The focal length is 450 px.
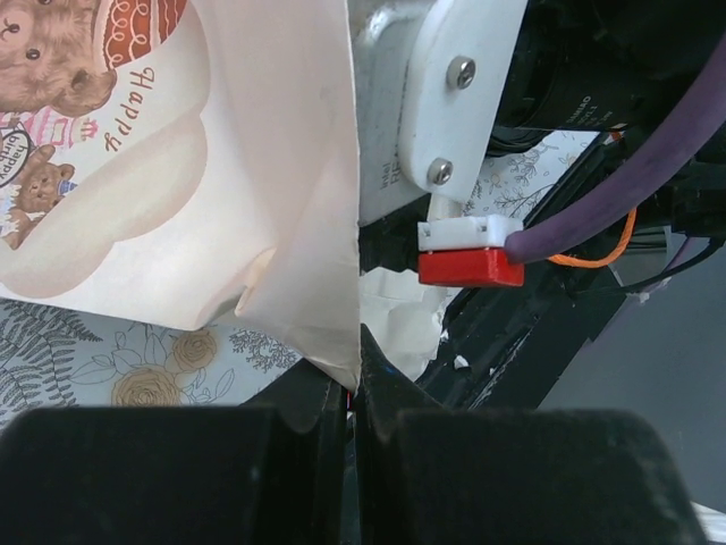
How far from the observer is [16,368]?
9.95 inches

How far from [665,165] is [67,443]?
9.1cm

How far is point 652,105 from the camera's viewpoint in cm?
17.0

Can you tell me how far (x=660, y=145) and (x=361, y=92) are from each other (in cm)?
5.2

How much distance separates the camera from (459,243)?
0.093 meters

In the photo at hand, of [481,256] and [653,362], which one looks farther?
[653,362]

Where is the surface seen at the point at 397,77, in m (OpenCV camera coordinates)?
(0.007, -0.034, 0.075)

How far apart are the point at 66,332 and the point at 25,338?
0.021 meters

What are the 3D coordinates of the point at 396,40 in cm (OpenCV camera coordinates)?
(0.7, -3.8, 7.2)

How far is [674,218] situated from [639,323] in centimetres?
12.9

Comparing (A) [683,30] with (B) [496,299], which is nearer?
(A) [683,30]

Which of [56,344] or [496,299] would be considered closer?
[56,344]

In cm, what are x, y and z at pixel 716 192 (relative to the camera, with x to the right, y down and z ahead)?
(25.7, -6.0, 31.1)

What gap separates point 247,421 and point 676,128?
0.270 feet

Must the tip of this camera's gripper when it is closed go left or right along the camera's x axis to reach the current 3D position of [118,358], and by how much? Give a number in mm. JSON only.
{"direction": "left", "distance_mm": 144}

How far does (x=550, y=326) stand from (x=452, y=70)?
368mm

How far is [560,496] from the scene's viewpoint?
0.030 metres

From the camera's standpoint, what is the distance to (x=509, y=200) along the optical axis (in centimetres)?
38.6

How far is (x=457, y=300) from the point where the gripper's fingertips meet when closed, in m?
0.235

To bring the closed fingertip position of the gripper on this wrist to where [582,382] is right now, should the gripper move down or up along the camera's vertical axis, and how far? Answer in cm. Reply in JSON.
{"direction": "down", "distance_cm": 8.1}

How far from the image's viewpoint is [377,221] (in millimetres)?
92

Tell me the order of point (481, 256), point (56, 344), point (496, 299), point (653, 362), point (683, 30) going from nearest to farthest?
1. point (481, 256)
2. point (683, 30)
3. point (56, 344)
4. point (496, 299)
5. point (653, 362)

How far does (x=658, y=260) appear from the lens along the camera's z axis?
1.492 ft

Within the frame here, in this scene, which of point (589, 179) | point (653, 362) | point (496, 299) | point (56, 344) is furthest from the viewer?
point (653, 362)

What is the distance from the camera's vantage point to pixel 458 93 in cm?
8.5

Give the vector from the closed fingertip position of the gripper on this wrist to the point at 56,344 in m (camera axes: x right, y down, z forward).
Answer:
(-0.175, 0.022, 0.111)

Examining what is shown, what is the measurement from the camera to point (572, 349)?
409 millimetres
